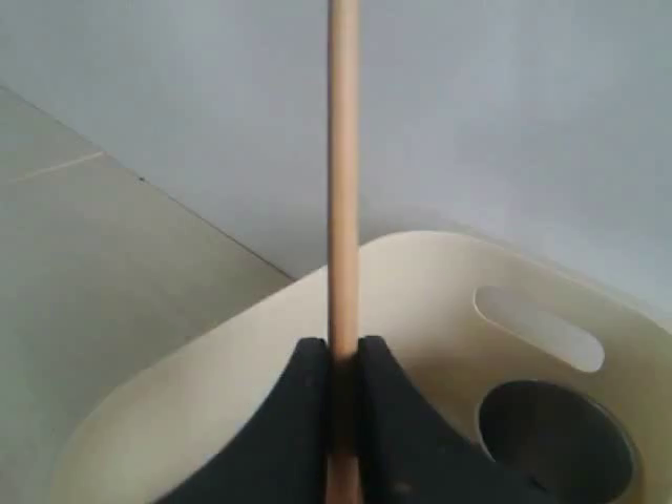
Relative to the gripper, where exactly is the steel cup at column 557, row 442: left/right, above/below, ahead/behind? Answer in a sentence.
The steel cup at column 557, row 442 is 0.116 m right, 0.126 m down and 0.115 m forward.
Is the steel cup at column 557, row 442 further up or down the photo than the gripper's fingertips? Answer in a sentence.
In the photo, the steel cup at column 557, row 442 appears further down.
